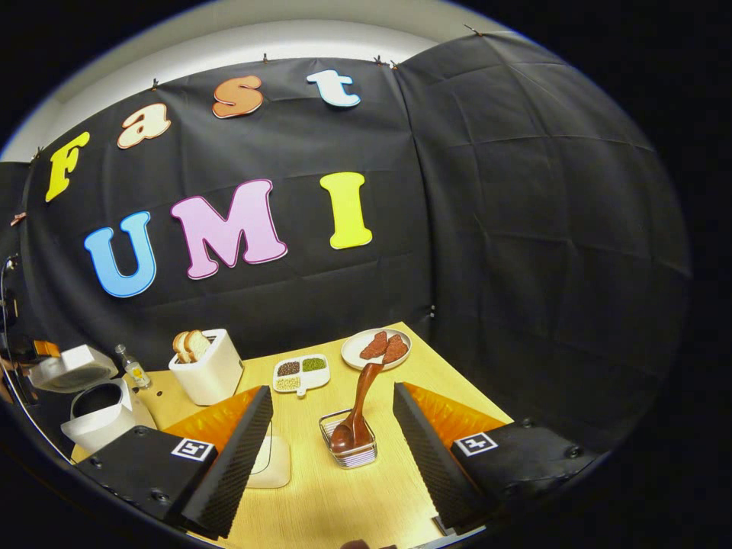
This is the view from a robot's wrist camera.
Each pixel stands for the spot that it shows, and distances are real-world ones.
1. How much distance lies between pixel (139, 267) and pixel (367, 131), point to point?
103.1cm.
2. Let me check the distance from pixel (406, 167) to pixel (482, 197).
33.6cm.
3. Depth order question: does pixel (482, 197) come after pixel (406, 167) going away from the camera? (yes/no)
No.
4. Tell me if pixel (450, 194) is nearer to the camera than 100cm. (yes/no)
Yes.
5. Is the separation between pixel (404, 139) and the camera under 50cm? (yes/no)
No.
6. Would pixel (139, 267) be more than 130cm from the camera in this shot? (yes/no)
No.
